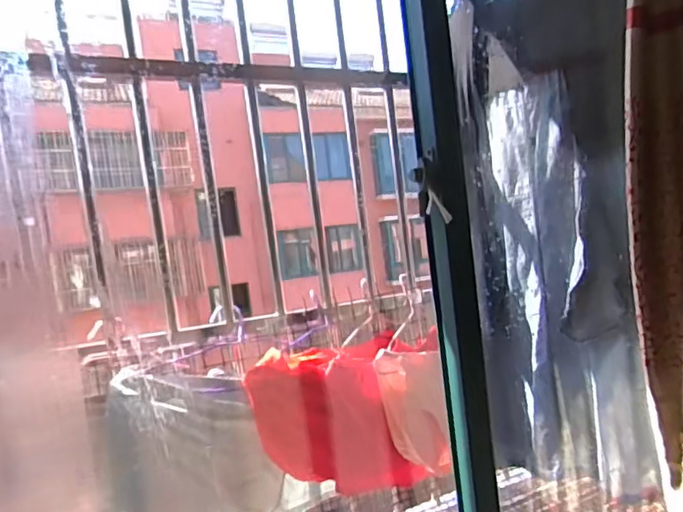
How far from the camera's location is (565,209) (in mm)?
913

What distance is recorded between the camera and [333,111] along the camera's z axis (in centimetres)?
118.1

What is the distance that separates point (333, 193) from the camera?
3.914 ft

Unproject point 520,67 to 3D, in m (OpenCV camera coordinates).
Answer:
(0.338, -0.354, 1.006)

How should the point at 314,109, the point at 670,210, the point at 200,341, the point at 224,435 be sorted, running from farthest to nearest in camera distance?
the point at 314,109 → the point at 200,341 → the point at 224,435 → the point at 670,210

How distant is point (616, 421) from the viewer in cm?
86.7

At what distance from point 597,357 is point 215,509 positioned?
0.700 meters

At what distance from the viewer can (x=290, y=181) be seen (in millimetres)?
1149

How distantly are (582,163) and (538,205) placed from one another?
118 millimetres

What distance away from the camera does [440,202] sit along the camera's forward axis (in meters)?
0.633

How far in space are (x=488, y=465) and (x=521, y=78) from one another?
2.347 ft

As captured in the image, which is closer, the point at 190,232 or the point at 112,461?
the point at 112,461

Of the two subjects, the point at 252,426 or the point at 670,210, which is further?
the point at 252,426

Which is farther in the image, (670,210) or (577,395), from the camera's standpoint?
(577,395)

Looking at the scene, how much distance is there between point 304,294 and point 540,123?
0.563 m

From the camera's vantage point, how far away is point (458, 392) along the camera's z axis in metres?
0.647

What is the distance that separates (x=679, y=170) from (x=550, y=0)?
46.2 cm

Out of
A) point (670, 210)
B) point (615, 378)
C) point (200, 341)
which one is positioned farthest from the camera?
point (200, 341)

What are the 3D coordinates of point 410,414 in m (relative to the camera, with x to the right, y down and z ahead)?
(0.137, 0.315, 1.053)

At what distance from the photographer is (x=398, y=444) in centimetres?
107.1

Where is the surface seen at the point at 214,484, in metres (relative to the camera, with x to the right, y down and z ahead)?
(-0.214, 0.392, 0.949)

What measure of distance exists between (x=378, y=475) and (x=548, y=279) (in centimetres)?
55.5

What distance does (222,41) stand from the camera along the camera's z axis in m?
1.215
